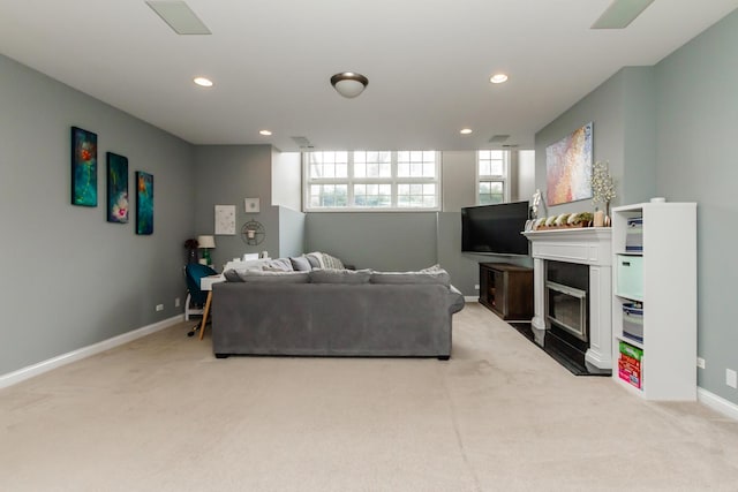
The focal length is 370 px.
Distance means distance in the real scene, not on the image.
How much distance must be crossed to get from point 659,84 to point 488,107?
1.50 metres

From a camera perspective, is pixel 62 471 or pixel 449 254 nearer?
pixel 62 471

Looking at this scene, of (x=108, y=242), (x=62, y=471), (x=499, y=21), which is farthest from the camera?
(x=108, y=242)

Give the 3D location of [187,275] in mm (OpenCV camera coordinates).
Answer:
(-2261, 373, 4578)

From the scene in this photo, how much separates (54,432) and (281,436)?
1.38m

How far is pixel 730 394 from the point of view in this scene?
2.45 m

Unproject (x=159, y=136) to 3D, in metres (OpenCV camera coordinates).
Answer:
(-2.79, -1.46, 4.91)

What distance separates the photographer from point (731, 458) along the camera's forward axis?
196 cm

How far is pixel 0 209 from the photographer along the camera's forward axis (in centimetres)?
292

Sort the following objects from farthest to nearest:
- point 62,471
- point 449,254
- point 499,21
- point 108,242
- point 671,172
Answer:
1. point 449,254
2. point 108,242
3. point 671,172
4. point 499,21
5. point 62,471

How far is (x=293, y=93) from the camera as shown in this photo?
3723 mm

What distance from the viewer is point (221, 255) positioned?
227 inches

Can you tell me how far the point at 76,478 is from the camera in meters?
1.79

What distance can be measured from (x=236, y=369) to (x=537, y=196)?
420 cm

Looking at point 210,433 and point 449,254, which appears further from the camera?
point 449,254

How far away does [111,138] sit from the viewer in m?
4.04

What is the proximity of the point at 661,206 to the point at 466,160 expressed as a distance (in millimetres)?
5238

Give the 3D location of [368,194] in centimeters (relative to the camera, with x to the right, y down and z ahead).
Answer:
(-1, -114, 807)

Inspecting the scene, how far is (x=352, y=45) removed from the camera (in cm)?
279

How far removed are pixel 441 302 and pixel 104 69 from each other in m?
3.65

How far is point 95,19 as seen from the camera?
8.07ft

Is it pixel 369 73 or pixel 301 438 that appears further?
pixel 369 73

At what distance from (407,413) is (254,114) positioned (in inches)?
144
